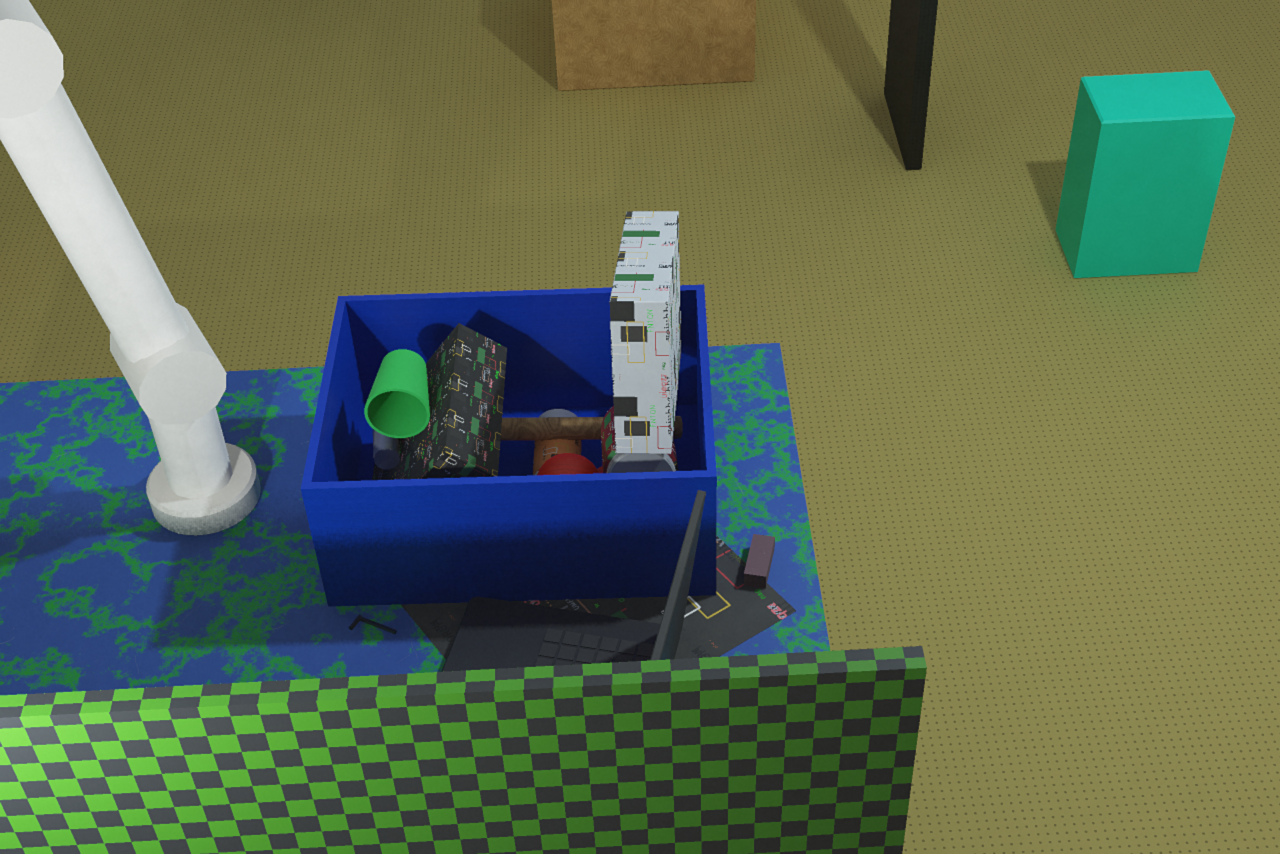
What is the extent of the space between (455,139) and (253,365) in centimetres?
78.8

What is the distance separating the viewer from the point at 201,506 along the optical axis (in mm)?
1802

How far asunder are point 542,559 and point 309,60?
243.4cm

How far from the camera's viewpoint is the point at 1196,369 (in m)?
2.957

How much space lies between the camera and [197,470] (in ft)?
5.858

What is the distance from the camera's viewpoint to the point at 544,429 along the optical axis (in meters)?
1.821

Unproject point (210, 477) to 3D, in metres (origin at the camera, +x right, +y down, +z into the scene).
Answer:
(-0.458, 0.054, 1.800)

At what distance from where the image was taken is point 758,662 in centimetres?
120.0

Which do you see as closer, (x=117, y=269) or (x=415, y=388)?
(x=117, y=269)

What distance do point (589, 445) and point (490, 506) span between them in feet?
0.915

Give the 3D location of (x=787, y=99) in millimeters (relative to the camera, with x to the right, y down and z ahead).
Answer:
(319, -708, 3648)

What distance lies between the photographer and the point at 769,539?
1764mm

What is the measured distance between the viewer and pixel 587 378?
6.289 feet

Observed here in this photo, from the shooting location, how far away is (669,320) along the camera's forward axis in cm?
160.1

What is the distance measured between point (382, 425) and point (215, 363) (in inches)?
7.05

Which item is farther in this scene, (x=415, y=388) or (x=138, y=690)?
(x=415, y=388)

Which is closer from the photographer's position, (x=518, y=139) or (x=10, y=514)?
(x=10, y=514)
